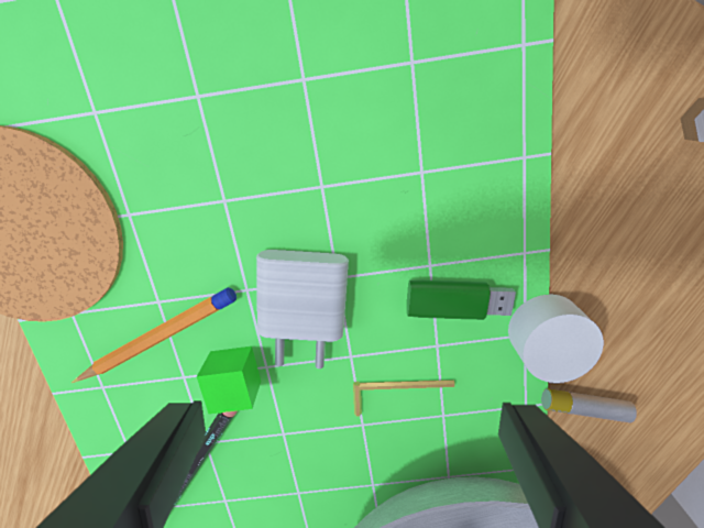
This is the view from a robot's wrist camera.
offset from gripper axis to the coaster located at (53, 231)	129 mm to the left, 17 mm up
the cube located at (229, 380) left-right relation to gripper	left
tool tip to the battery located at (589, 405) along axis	96 mm
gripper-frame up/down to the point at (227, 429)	94 mm down
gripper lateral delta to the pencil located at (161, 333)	89 mm to the left
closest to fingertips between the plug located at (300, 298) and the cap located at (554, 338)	the plug
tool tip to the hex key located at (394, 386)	122 mm
